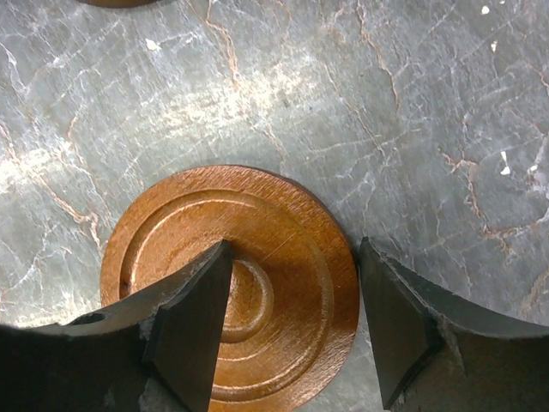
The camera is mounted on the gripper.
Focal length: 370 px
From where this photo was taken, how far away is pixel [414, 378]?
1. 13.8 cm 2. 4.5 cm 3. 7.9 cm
3
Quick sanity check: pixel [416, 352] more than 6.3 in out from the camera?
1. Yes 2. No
2
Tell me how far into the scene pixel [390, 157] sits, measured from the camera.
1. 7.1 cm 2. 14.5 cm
2
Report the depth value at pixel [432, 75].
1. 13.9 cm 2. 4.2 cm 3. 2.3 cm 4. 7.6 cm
1
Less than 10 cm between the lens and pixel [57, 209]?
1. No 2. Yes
1
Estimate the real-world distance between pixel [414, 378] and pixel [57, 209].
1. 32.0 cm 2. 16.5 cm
2
